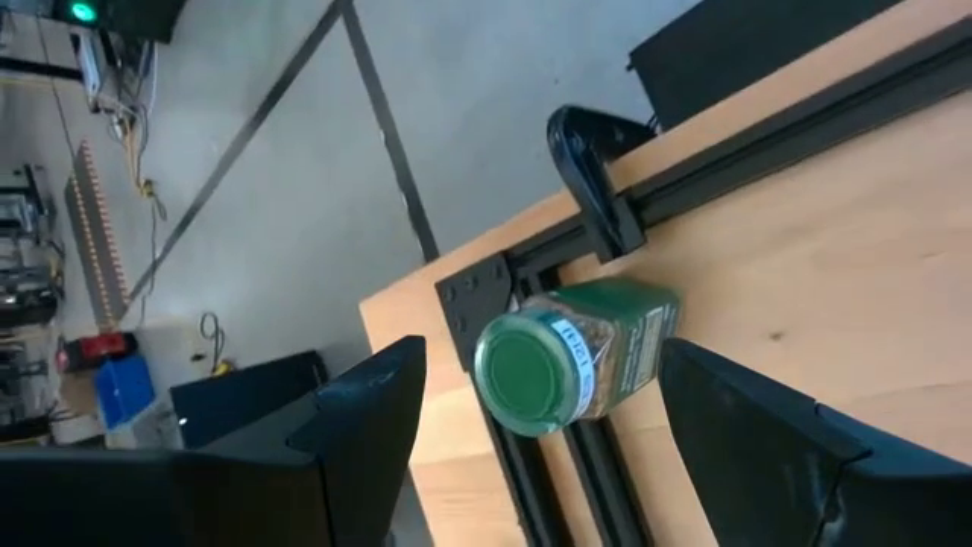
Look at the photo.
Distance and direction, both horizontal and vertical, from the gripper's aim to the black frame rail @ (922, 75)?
Correction is 13.6 centimetres to the right and 6.4 centimetres up.
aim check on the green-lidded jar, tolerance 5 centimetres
yes
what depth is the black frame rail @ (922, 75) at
Somewhere near 16.5 centimetres.
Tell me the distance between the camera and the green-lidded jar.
Maybe 16.8 centimetres.
